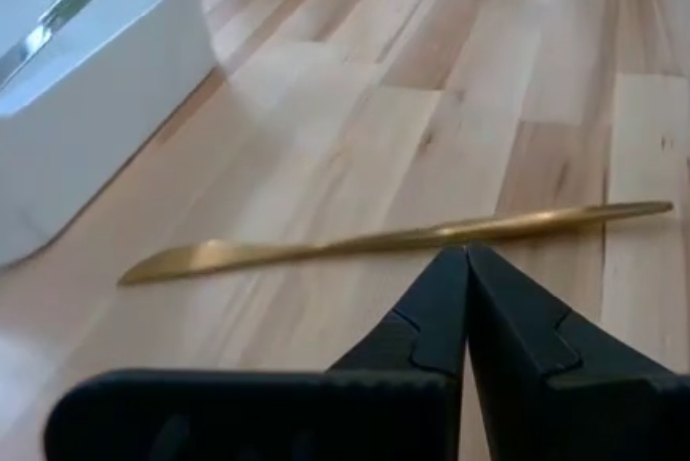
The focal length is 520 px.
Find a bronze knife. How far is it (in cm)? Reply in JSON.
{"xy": [405, 238], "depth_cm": 20.4}
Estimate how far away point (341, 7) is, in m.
0.373
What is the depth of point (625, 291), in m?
0.178
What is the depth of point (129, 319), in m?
0.190
